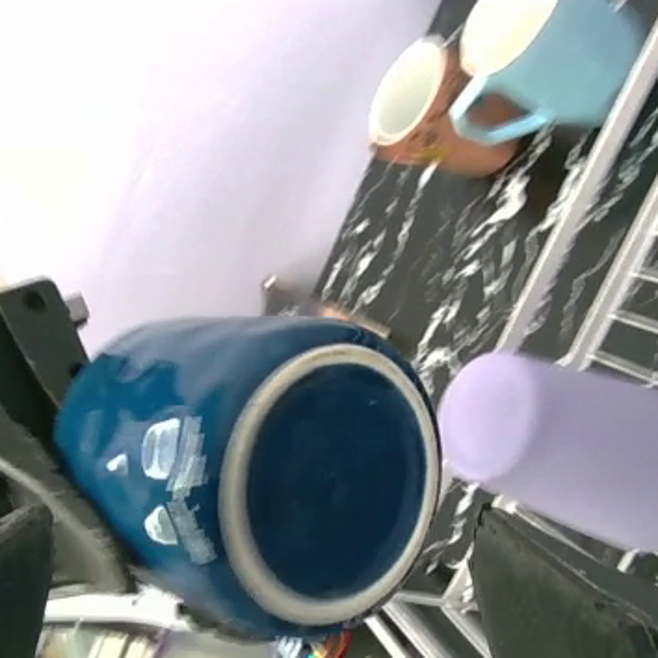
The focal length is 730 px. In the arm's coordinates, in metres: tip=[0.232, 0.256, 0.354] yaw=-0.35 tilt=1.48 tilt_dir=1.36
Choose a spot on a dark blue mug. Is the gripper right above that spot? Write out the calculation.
Dark blue mug: pixel (255, 452)
Spot straight below the gripper: right of the picture
Error right in the picture ≈ -0.004 m
Error up in the picture ≈ 0.019 m
Picture right, in the arm's axes = (cos(yaw), sin(yaw)) = (cos(-0.35), sin(-0.35)) = (0.939, -0.343)
Picture up, in the arm's axes = (-sin(yaw), cos(yaw)) = (0.343, 0.939)
Move = error right · picture right + error up · picture up = -0.004 · (0.939, -0.343) + 0.019 · (0.343, 0.939) = (0.003, 0.019) m
Goal = tip + move = (0.232, 0.256) + (0.003, 0.019) = (0.235, 0.275) m
Distance to move = √(0.003² + 0.019²) = 0.019 m
Lined up (within 0.02 m)? 0.019 < 0.02, so yes
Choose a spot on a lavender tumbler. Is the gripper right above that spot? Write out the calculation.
Lavender tumbler: pixel (616, 458)
Spot straight below the gripper: right of the picture
Error right in the picture ≈ -0.035 m
Error up in the picture ≈ 0.092 m
Picture right, in the arm's axes = (cos(yaw), sin(yaw)) = (cos(-0.35), sin(-0.35)) = (0.939, -0.343)
Picture up, in the arm's axes = (-sin(yaw), cos(yaw)) = (0.343, 0.939)
Move = error right · picture right + error up · picture up = -0.035 · (0.939, -0.343) + 0.092 · (0.343, 0.939) = (-0.001, 0.098) m
Goal = tip + move = (0.232, 0.256) + (-0.001, 0.098) = (0.231, 0.354) m
Distance to move = √((-0.001)² + 0.098²) = 0.098 m
Lined up (within 0.02 m)? 0.098 ≥ 0.02, so no
